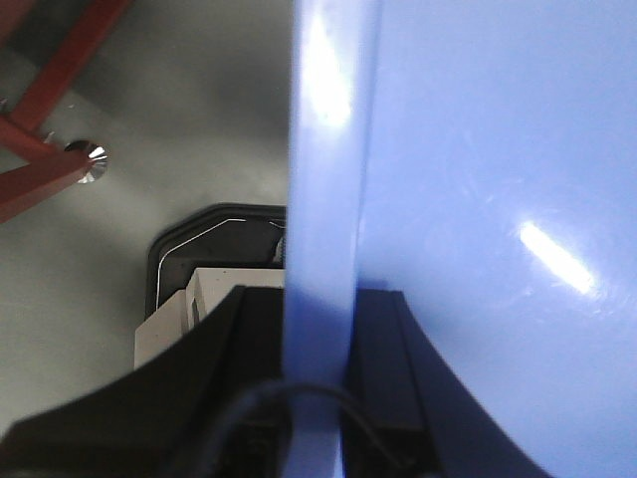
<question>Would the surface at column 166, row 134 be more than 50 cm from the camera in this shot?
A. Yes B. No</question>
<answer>A</answer>
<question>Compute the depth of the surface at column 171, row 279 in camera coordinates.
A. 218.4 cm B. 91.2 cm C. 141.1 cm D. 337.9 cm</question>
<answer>B</answer>
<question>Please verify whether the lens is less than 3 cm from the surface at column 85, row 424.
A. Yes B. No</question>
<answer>B</answer>
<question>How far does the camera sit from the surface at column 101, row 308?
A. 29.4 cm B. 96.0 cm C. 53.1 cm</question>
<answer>B</answer>
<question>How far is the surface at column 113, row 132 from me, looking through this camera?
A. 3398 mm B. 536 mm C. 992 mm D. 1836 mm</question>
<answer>C</answer>
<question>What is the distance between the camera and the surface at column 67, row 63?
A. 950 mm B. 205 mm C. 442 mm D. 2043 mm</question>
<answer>A</answer>
